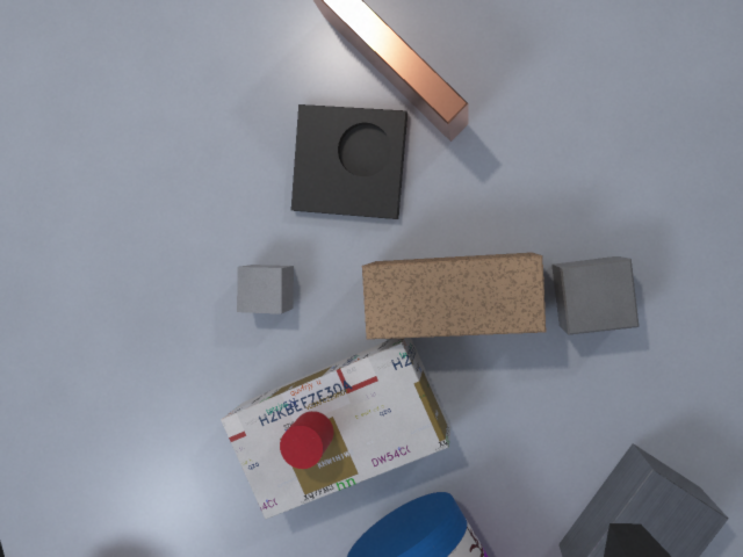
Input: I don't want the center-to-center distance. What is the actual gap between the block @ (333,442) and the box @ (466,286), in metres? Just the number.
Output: 0.005
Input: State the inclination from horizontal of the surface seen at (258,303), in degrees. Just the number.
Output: 0
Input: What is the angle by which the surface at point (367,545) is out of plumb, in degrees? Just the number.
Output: 0
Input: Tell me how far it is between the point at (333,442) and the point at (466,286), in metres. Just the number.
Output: 0.116
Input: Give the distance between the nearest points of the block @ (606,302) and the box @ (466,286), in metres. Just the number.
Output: 0.011
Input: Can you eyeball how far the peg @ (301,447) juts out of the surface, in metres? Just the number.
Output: 0.028
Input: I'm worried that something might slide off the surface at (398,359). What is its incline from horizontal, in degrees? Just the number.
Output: 0
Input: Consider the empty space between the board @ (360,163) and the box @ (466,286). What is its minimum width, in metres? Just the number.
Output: 0.024
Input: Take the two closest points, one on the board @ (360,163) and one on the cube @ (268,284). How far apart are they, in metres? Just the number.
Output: 0.033
